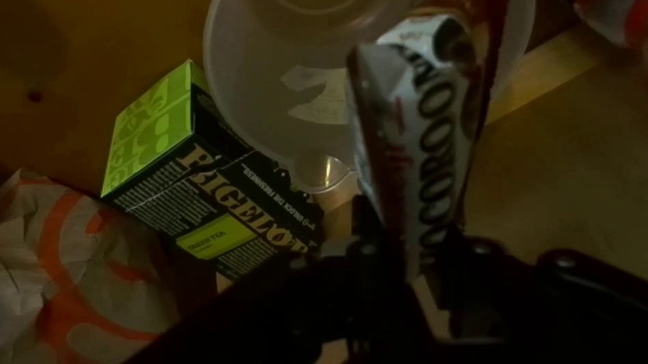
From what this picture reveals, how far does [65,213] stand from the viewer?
0.34 meters

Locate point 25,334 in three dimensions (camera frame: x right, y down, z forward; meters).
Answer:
(-0.159, 0.081, 0.263)

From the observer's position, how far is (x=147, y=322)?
31.7 centimetres

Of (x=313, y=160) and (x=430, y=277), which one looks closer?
(x=430, y=277)

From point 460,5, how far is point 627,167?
25.6cm

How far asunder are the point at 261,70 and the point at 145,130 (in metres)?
0.08

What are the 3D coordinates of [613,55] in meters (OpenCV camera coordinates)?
(0.200, -0.088, 0.350)

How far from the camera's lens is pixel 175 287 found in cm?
37.0

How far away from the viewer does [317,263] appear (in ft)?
0.42

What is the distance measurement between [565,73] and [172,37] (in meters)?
0.27

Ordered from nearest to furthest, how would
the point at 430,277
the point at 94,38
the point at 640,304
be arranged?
the point at 640,304
the point at 430,277
the point at 94,38

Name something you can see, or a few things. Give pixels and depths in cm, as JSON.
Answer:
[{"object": "reddish-brown packet", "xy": [432, 116], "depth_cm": 10.1}, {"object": "red-capped bottle", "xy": [643, 7], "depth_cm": 26.4}, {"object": "Bigelow Green Tea box", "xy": [224, 190], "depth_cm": 28.3}]

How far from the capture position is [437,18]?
0.10 metres

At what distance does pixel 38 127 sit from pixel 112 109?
5.2 centimetres

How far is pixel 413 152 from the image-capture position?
4.24 inches

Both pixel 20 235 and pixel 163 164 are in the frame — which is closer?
pixel 163 164

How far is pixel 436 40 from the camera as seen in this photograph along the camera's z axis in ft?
0.31

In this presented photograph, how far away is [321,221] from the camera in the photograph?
362 millimetres
